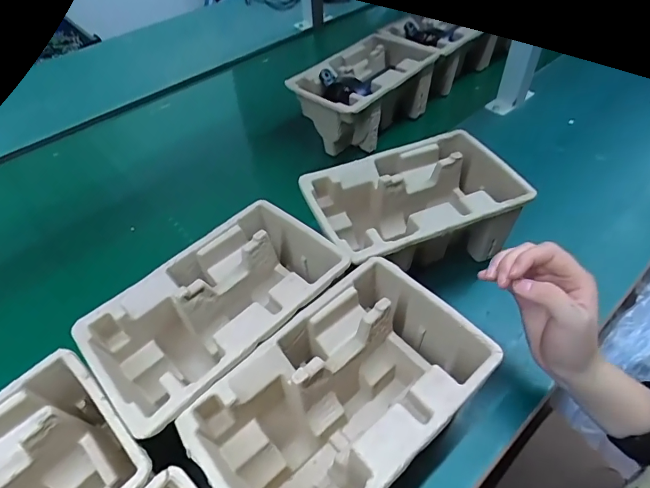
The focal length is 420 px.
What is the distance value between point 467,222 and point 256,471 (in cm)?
30.5

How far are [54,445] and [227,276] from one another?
0.657ft

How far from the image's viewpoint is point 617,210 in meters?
1.060

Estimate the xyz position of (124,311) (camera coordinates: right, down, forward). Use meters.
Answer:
(-0.184, 0.062, 0.385)

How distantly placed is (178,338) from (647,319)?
65.6cm

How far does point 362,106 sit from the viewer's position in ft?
1.907

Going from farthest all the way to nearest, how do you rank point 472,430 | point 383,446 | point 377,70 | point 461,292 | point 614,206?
point 614,206, point 377,70, point 461,292, point 472,430, point 383,446

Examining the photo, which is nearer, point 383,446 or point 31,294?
point 383,446

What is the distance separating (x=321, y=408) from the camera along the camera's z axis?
1.229ft

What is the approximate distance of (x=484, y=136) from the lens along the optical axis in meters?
0.841

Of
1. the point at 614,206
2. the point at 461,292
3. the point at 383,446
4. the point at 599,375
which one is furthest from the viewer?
the point at 614,206

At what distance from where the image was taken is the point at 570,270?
356 mm

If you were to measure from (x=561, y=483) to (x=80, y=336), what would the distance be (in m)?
0.560

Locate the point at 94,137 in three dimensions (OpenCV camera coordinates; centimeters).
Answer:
(-38.9, -17.9, 70.8)

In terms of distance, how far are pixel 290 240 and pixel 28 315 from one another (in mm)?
403

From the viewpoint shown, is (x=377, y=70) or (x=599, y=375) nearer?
(x=599, y=375)

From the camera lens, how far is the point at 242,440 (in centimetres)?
34.4

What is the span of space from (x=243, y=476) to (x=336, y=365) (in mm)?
117

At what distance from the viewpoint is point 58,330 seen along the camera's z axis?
591 mm

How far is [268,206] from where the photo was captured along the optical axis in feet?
1.490

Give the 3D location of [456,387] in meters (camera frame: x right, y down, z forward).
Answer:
(0.098, 0.107, 0.313)

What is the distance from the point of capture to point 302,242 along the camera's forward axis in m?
0.438

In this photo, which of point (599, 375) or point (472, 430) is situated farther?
point (472, 430)
